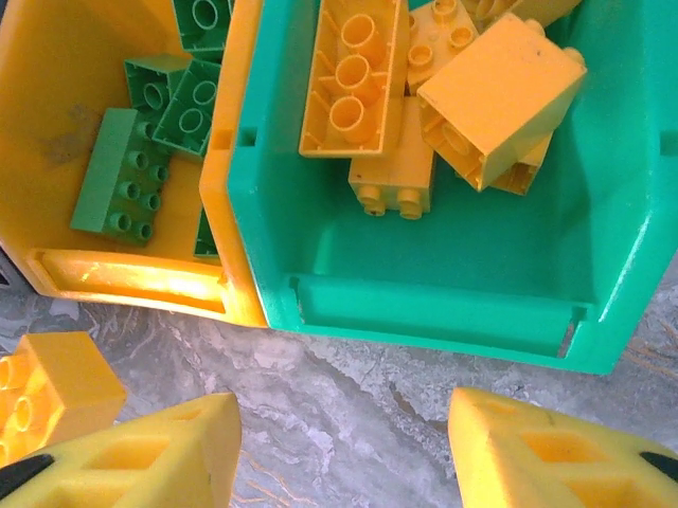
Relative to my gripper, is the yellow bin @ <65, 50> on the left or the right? Left.
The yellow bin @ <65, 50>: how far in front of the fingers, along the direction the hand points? About 13.1 cm.
